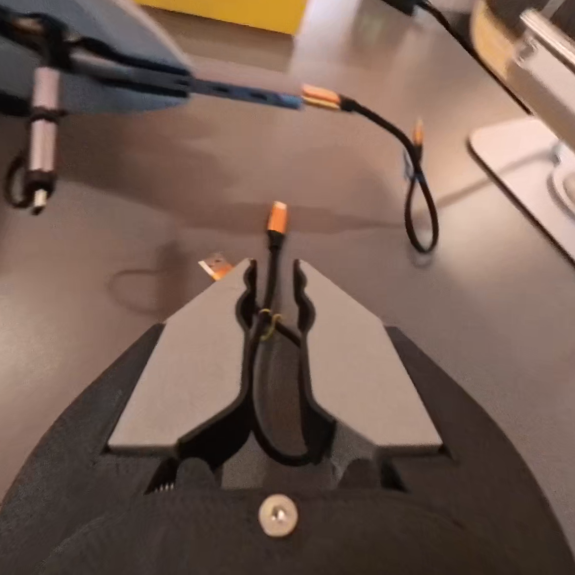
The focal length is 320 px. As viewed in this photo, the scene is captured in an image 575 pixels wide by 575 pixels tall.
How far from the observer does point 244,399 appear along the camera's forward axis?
0.238 ft

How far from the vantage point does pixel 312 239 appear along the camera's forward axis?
229 mm

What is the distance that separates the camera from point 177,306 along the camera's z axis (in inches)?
7.18

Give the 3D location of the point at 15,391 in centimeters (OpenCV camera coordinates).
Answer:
(-12.6, 4.9, 14.4)

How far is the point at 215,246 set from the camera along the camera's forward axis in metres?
0.21

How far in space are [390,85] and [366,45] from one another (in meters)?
0.07

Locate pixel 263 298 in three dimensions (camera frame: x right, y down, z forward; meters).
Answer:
(-0.016, 0.007, 0.199)

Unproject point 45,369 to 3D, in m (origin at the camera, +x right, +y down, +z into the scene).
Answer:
(-0.118, 0.040, 0.151)

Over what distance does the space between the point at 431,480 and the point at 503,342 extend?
210mm

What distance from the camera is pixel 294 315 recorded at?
19.9cm

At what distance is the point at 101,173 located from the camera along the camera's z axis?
20.9 cm

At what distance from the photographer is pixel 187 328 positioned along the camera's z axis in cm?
9.2

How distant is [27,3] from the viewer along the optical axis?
12.9 cm

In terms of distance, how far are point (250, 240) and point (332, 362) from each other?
147 millimetres

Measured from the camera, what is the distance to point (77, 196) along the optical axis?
198 millimetres

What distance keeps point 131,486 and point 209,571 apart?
21mm

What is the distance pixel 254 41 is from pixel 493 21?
0.20 m
